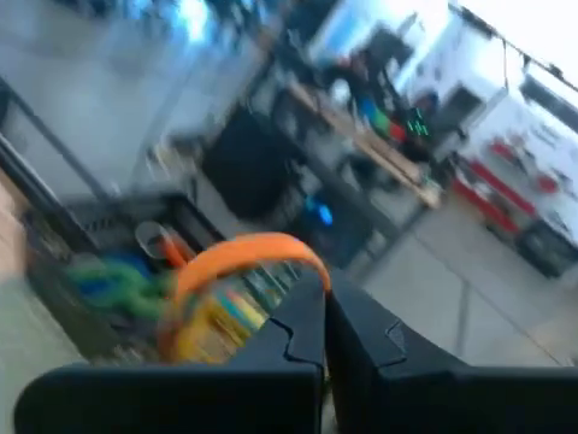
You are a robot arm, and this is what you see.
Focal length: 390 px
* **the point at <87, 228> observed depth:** 293 mm
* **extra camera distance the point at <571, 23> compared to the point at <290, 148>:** 401 mm
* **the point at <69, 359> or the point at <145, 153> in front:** The point at <69, 359>
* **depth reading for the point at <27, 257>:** 253 mm
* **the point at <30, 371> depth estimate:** 224 mm
